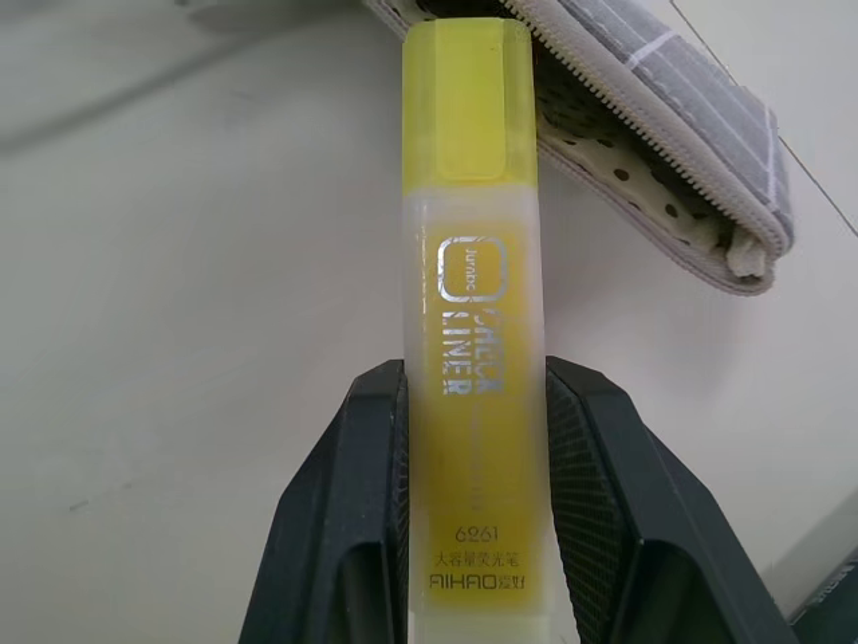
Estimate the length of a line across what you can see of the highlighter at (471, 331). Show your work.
Actual size: about 2.3 cm
Opposite edges: (406, 333), (544, 330)
Size in pixels = sqrt((544 - 406)^2 + (333 - 330)^2) = 138 px
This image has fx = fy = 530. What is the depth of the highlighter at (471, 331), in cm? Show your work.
Distance = focal length * actual size / size in pixels = 530 * 2.3 / 138 = 8.8 cm
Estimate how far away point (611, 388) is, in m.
0.078
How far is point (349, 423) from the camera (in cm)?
7.1
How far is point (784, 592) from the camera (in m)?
0.154
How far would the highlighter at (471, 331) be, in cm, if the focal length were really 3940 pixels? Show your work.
Distance = focal length * actual size / size in pixels = 3940 * 2.3 / 138 = 65.7 cm
